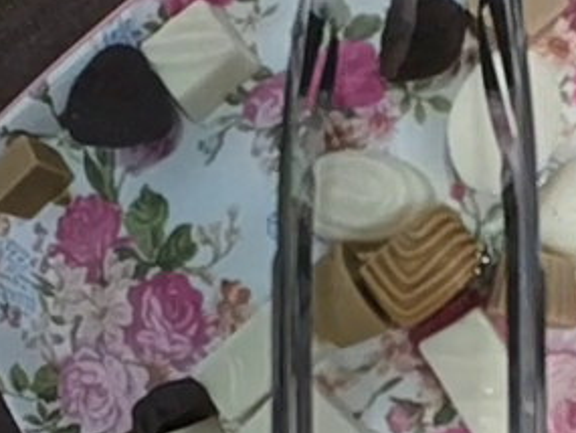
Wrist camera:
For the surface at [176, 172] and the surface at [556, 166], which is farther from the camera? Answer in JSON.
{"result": "surface at [176, 172]"}
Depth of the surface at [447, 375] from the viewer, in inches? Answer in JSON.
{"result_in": 6}
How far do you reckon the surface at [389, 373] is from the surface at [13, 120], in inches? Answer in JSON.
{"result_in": 6}
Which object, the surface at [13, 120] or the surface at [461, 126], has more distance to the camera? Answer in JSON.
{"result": "surface at [13, 120]"}
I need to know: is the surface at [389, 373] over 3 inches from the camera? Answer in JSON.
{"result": true}
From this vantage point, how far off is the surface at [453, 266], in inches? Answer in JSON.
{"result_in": 6}
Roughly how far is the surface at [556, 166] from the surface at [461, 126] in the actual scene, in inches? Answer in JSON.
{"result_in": 1}
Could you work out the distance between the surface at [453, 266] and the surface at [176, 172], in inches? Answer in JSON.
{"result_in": 4}
